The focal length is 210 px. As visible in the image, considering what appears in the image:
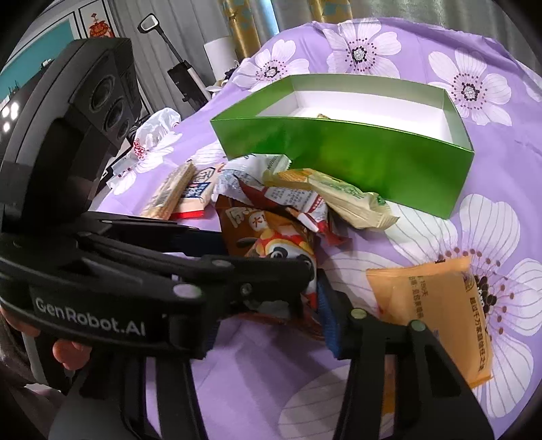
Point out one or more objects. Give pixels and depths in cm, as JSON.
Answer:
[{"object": "yellow-orange packet", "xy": [433, 305], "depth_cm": 7.7}]

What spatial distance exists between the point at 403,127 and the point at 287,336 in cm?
30.7

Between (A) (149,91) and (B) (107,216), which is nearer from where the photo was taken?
(B) (107,216)

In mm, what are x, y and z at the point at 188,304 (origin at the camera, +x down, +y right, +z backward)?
(18, -18, -40)

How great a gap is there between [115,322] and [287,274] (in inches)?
2.80

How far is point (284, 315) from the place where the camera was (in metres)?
0.101

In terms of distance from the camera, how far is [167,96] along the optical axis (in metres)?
1.577

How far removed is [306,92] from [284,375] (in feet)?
1.286

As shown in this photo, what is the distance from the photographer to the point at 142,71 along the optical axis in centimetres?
142.0

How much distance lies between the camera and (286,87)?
308mm

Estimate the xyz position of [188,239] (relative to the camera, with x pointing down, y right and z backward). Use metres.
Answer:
(0.012, -0.054, -0.126)

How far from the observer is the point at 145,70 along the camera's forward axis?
140.3 centimetres

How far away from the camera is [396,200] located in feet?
0.521

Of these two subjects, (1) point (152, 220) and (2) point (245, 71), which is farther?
(2) point (245, 71)

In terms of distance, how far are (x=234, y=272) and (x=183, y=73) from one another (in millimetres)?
1440

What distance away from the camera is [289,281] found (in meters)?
0.090

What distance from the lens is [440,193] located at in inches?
4.85

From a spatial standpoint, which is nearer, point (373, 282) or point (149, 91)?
point (373, 282)
